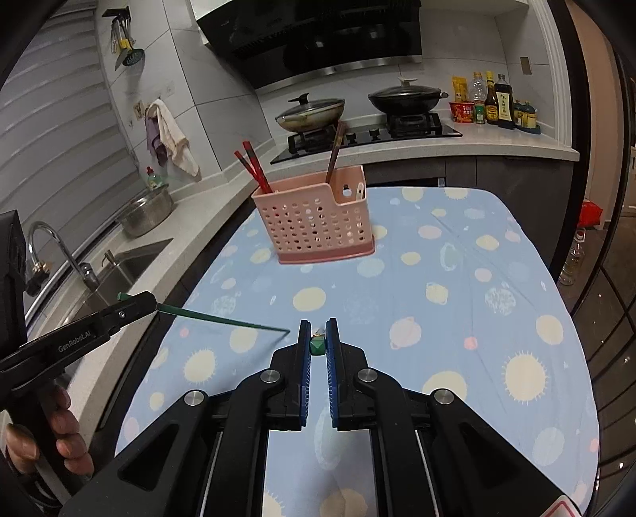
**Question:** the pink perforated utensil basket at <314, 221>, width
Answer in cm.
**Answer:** Roughly 17.8 cm.

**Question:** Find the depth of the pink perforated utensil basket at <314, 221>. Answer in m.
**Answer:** It's about 0.397 m away.

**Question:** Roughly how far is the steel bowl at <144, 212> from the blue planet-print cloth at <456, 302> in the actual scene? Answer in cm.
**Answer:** That's roughly 96.9 cm.

